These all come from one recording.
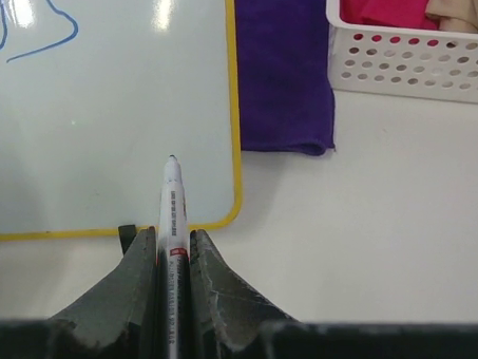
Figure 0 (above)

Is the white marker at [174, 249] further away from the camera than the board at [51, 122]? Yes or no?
no
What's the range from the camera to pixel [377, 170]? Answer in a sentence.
Pixel [377, 170] has a depth from the camera of 41.5 centimetres.
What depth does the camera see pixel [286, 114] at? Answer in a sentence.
Pixel [286, 114] sits 42.8 centimetres from the camera.
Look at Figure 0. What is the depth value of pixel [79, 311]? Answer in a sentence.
As far as I can tell, pixel [79, 311] is 7.9 centimetres from the camera.
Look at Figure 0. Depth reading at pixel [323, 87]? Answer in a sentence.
Looking through the camera, pixel [323, 87] is about 44.6 centimetres away.
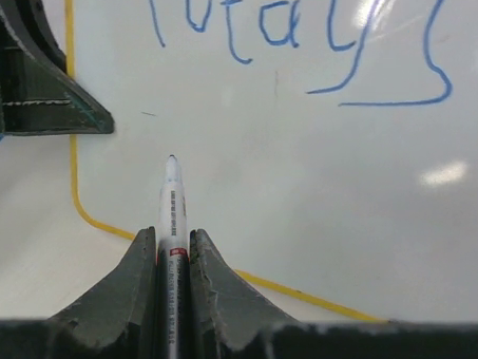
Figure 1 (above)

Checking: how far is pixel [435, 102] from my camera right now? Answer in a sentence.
Pixel [435, 102] appears at a camera distance of 24.8 centimetres.
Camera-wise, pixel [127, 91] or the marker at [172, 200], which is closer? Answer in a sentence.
Between the marker at [172, 200] and pixel [127, 91], the nearer to the camera turns out to be the marker at [172, 200].
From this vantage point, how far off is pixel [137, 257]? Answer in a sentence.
Pixel [137, 257] appears at a camera distance of 11.2 centimetres.
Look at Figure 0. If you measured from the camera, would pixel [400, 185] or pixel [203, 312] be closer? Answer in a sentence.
Out of pixel [400, 185] and pixel [203, 312], closest to the camera is pixel [203, 312].
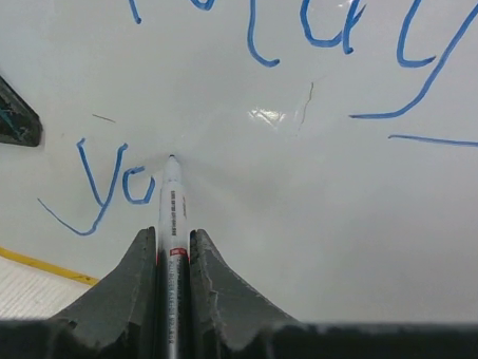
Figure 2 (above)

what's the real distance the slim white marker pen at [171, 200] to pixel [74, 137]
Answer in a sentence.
The 3D distance between the slim white marker pen at [171, 200] and pixel [74, 137] comes to 7.4 centimetres.
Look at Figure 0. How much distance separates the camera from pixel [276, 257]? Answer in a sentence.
The depth of pixel [276, 257] is 36.9 centimetres.
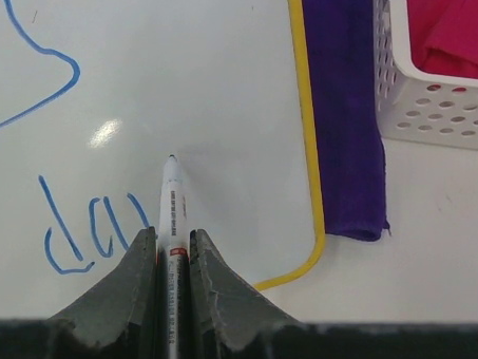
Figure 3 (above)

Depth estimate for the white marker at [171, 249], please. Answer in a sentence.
Looking through the camera, the white marker at [171, 249] is about 12.8 centimetres away.
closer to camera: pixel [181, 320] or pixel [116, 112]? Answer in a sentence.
Pixel [181, 320] and pixel [116, 112] differ in depth, and the closer of them is pixel [181, 320].
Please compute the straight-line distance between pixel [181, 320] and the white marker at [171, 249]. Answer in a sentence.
The real-world distance between pixel [181, 320] and the white marker at [171, 249] is approximately 3.1 centimetres.
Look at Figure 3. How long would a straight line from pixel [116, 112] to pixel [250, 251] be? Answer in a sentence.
Pixel [116, 112] and pixel [250, 251] sit about 11.6 centimetres from each other.
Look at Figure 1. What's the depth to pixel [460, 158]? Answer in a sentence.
Relative to the camera, pixel [460, 158] sits at a depth of 25.4 centimetres.
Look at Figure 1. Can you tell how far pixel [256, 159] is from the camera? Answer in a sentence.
The camera sees pixel [256, 159] at a depth of 29.9 centimetres.
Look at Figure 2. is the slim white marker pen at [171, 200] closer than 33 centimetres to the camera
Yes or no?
yes
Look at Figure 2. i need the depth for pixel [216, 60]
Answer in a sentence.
In camera coordinates, pixel [216, 60] has a depth of 18.6 centimetres.
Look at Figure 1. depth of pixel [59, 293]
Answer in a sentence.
The camera depth at pixel [59, 293] is 36.6 centimetres.
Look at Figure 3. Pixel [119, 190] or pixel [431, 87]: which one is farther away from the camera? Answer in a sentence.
Seen from the camera, of pixel [119, 190] and pixel [431, 87] the further one is pixel [431, 87].
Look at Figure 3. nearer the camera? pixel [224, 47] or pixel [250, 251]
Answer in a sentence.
Between pixel [250, 251] and pixel [224, 47], the nearer to the camera turns out to be pixel [224, 47].
